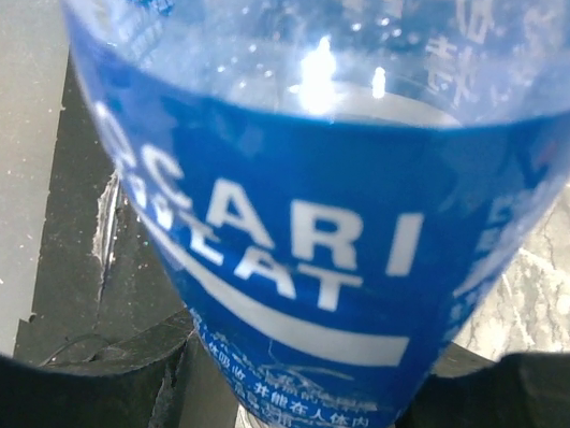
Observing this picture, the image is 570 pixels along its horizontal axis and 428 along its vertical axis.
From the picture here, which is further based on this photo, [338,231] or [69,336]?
[69,336]

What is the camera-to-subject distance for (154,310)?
0.272 metres

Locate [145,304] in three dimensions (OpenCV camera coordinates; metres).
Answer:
(-0.089, 0.058, 0.273)

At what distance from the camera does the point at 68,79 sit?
294mm

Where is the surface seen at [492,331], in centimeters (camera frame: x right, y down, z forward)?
(11.1, 6.3, 21.5)

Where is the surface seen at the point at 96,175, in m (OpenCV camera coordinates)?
(-0.123, -0.025, 0.285)

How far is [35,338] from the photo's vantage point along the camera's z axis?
0.294 meters

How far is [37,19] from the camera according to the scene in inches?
11.96

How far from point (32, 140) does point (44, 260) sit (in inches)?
3.25

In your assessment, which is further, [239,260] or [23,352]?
[23,352]

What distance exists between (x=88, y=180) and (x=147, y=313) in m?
0.096

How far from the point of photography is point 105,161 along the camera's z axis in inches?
11.12

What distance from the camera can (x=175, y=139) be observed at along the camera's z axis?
0.115 feet

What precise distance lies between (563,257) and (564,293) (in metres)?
0.018

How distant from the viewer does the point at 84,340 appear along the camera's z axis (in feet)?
0.929

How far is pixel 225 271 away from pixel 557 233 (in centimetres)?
22.3

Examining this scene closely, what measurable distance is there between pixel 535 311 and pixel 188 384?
21.1cm

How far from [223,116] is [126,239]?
0.873ft

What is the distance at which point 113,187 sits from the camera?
0.920 ft

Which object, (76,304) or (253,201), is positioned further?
(76,304)

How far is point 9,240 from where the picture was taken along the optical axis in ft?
0.997
